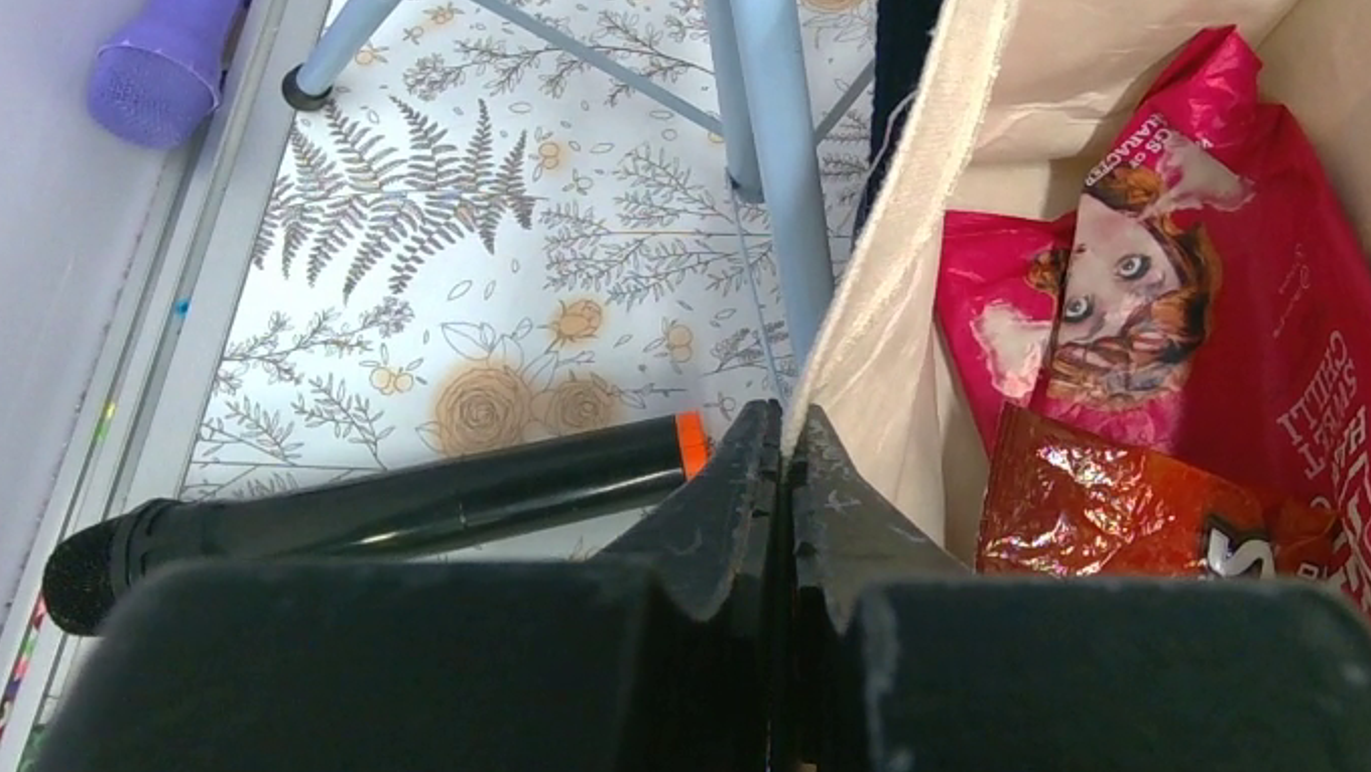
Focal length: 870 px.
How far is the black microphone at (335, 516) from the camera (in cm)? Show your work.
Real span ~ 23.7 cm
Opposite edges: (43, 585), (702, 432)
Span in pixels = sqrt((702 - 43)**2 + (585 - 432)**2) = 677 px
Depth = focal length * real span / span in pixels = 870 * 23.7 / 677 = 30.5 cm
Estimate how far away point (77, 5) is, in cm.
39.0
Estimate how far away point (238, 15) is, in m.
0.44
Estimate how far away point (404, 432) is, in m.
0.36
